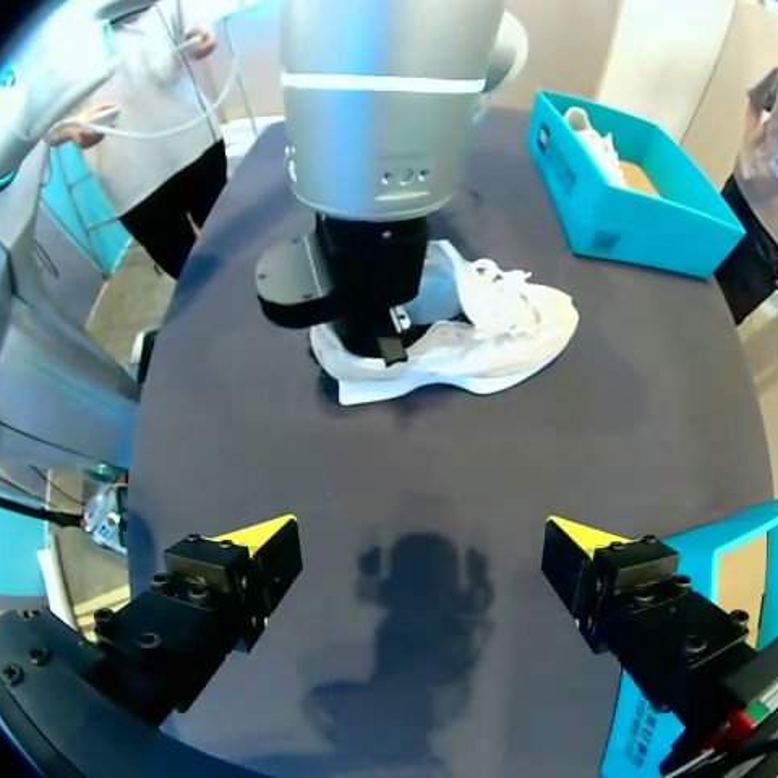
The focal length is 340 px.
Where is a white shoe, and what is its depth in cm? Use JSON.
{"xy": [521, 324], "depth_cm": 32.0}
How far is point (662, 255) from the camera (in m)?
0.411
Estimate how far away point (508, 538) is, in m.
0.322
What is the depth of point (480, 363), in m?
0.330
